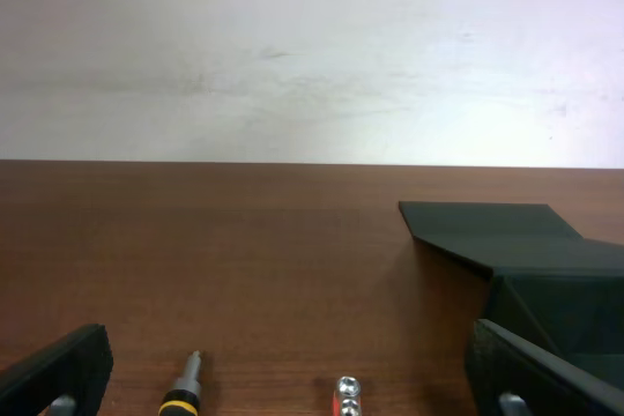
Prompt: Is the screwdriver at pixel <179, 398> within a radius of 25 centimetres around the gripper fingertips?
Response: yes

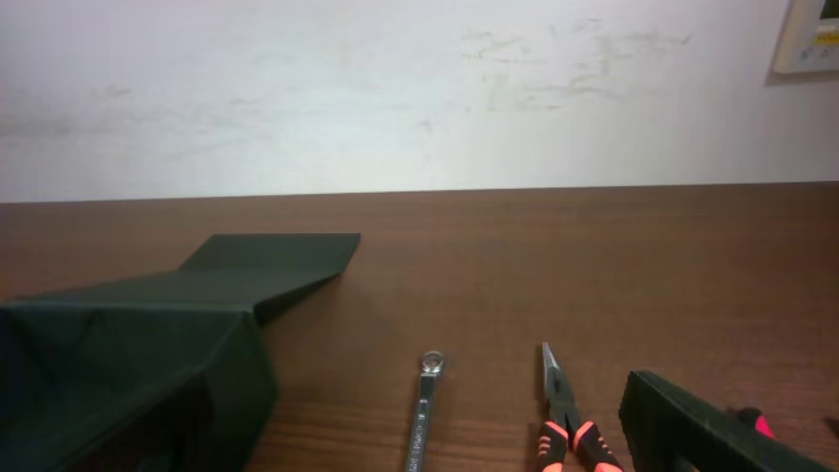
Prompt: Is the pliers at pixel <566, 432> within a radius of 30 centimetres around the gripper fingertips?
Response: yes

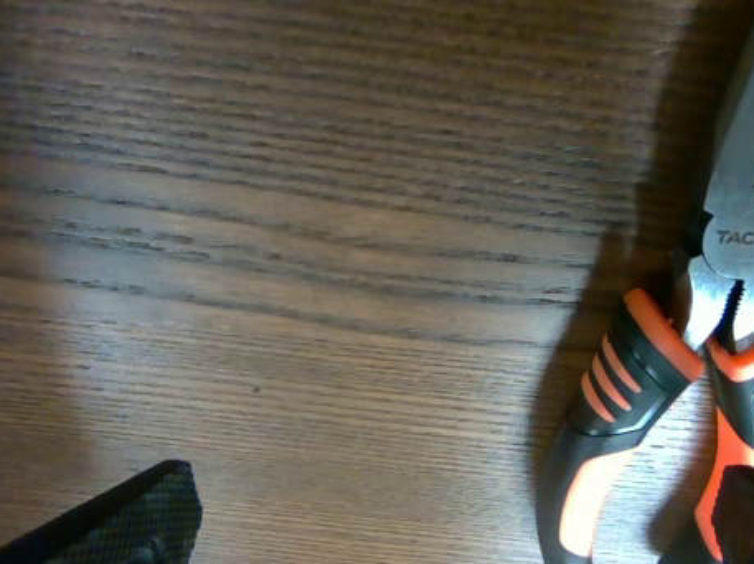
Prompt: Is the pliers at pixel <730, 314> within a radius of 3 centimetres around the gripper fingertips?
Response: no

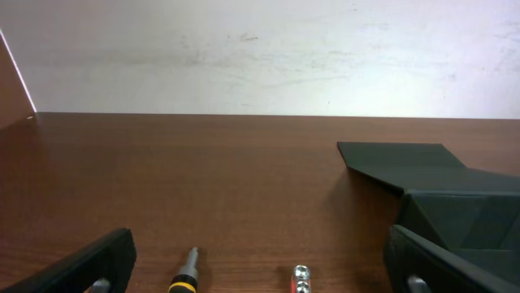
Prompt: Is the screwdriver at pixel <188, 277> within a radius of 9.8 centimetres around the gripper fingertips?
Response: no

